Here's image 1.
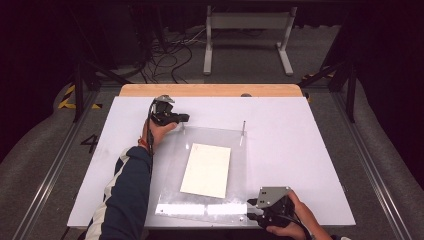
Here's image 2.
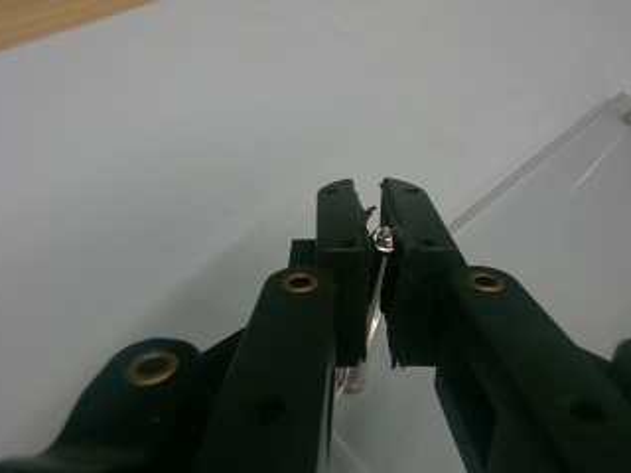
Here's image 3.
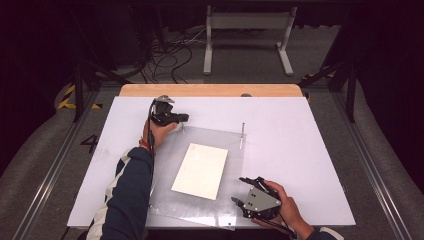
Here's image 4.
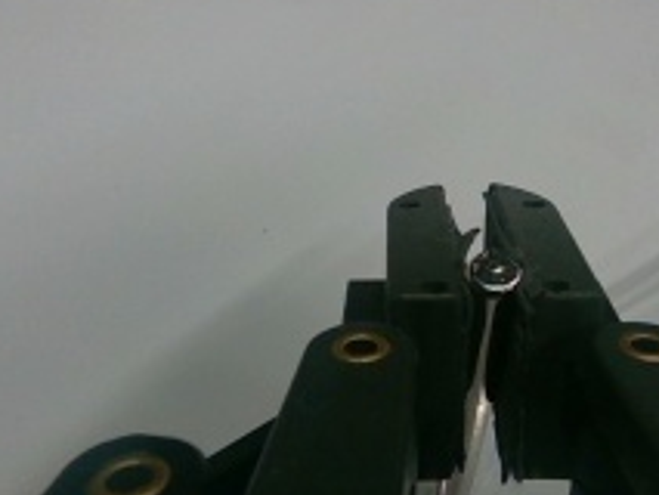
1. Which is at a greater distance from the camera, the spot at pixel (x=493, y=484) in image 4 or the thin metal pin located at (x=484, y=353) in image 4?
The spot at pixel (x=493, y=484) in image 4 is further.
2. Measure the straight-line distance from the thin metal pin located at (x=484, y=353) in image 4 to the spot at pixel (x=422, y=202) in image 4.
I'd say 2.6 cm.
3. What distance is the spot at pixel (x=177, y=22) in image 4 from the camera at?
The depth is 18.1 cm.
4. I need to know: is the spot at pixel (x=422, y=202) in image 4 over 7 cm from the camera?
Yes
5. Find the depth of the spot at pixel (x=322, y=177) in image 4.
Looks like 16.0 cm.
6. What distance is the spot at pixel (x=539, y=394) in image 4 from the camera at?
Estimated at 8.0 cm.
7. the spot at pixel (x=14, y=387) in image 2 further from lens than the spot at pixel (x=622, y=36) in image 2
No
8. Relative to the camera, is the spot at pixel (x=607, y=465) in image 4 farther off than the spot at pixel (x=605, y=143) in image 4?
No
